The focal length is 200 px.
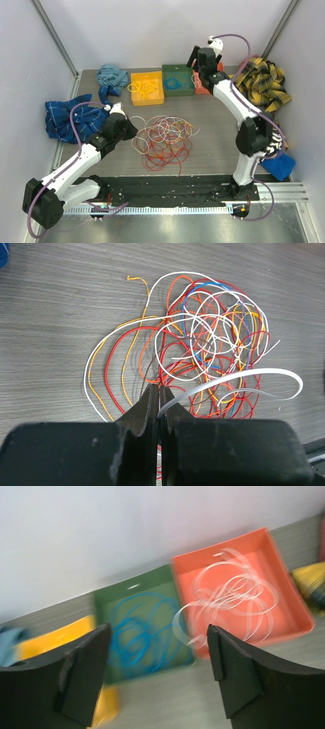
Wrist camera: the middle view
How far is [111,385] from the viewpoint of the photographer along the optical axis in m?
0.255

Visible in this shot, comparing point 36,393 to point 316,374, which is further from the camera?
point 316,374

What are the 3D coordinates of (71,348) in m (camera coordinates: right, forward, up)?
(-0.106, 0.231, 0.020)

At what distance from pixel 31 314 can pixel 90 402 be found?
0.118 metres

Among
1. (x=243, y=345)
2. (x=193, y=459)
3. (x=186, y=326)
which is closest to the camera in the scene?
(x=193, y=459)

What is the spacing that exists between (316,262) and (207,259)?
0.312 m

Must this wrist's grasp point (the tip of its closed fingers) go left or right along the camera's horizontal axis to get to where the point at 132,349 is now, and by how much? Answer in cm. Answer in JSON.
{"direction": "left", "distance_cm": 3.6}

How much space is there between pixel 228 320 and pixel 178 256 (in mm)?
129

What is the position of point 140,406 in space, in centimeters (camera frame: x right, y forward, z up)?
(-1.1, 9.7, -2.0)

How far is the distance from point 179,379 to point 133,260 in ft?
0.559

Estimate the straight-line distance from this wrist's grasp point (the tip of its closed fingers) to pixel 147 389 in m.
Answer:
0.021

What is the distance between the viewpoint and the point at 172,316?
0.272 m

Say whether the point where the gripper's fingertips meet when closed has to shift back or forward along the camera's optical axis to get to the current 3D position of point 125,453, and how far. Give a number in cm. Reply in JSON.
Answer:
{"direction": "back", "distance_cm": 11.4}

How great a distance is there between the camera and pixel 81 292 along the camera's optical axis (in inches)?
9.10

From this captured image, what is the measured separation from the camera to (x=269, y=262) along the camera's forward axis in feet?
1.222

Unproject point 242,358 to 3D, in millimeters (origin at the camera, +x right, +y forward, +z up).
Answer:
(141, 352, 12)

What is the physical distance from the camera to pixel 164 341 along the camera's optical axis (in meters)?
0.272

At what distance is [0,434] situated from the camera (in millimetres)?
206

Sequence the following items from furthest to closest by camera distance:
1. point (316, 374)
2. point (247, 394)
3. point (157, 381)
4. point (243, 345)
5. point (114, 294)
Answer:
point (316, 374) → point (247, 394) → point (243, 345) → point (157, 381) → point (114, 294)

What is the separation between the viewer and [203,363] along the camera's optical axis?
11.71 inches

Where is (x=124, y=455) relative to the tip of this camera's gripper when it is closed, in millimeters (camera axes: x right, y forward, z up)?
(-3, -115, 3)

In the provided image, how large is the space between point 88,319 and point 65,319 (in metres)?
0.025

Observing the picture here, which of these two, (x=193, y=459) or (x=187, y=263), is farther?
(x=187, y=263)

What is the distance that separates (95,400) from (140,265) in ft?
0.607

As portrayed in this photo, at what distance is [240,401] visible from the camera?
0.359m

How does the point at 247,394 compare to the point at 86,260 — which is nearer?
the point at 86,260

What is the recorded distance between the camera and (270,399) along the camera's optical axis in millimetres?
400
